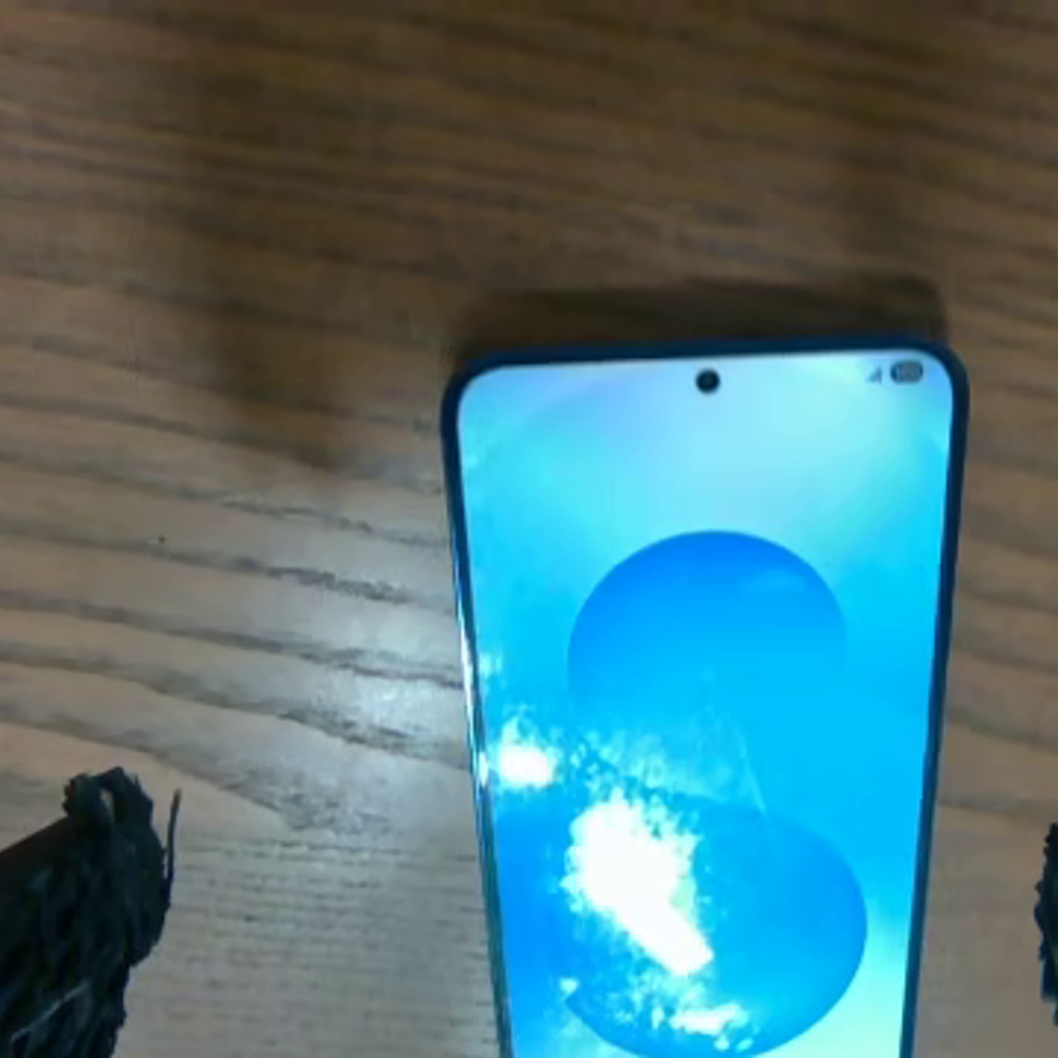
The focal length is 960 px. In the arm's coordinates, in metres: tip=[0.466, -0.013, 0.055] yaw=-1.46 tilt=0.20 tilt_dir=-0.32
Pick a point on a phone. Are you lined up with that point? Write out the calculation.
Phone: at (706, 486)
Going straight down, the gripper lands at: (566, 661)
Error right in the image ≈ 0.020 m
Error up in the image ≈ 0.028 m
Image right, in the arm's axes = (cos(yaw), sin(yaw)) = (cos(-1.46), sin(-1.46)) = (0.111, -0.994)
Image up, in the arm's axes = (-sin(yaw), cos(yaw)) = (0.994, 0.111)
Move = error right · image right + error up · image up = 0.020 · (0.111, -0.994) + 0.028 · (0.994, 0.111) = (0.030, -0.017) m
Target = tip + move = (0.466, -0.013) + (0.030, -0.017) = (0.496, -0.030) m
Distance to move = √(0.030² + (-0.017)²) = 0.034 m
Lined up (within 0.02 m)? 0.034 ≥ 0.02, so no
